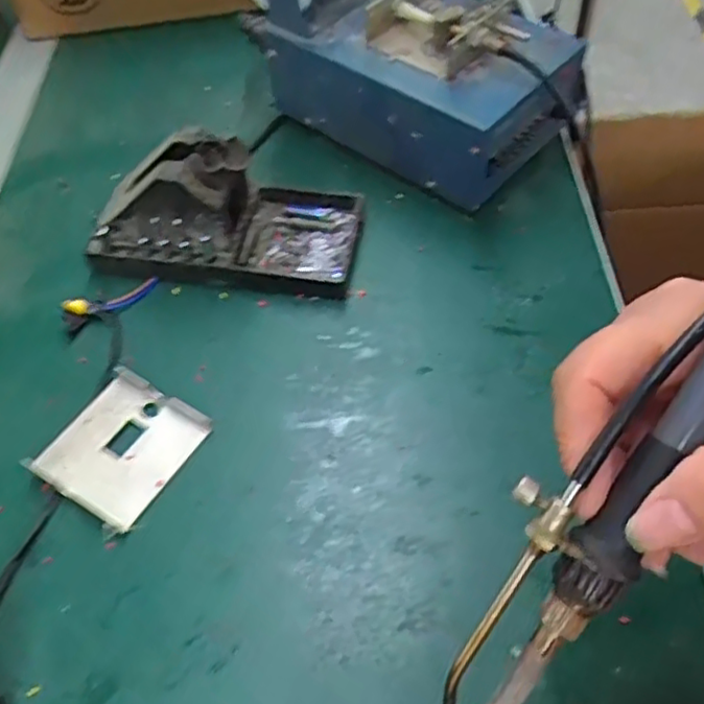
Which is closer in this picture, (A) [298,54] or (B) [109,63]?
(A) [298,54]

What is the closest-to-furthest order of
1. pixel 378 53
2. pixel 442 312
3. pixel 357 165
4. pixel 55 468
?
1. pixel 55 468
2. pixel 442 312
3. pixel 378 53
4. pixel 357 165

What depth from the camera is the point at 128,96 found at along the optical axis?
549 millimetres

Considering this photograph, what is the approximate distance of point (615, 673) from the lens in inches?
11.16

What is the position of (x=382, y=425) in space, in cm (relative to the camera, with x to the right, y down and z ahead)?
(1.6, 3.9, 35.8)

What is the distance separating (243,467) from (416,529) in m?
0.095

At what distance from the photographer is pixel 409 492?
336 millimetres

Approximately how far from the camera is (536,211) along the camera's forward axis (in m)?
0.452

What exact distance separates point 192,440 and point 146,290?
114mm

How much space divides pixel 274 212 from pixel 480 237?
137 millimetres

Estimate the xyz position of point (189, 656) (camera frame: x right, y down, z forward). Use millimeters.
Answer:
(-70, 132, 294)

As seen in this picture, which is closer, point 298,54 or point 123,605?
point 123,605

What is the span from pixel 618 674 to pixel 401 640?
91mm

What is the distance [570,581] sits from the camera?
0.194 m

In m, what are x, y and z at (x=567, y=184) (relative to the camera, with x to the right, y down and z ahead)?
(0.150, -0.117, 0.471)

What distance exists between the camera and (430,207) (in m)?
0.454

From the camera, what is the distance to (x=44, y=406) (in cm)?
37.6

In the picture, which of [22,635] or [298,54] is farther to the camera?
[298,54]

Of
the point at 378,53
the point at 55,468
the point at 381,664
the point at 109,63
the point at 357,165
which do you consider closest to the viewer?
the point at 381,664

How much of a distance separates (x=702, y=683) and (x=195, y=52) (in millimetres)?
558

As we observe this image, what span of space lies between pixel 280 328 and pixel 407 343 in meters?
0.077

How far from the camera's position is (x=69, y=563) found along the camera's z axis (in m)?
0.323

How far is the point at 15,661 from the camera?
29.9cm
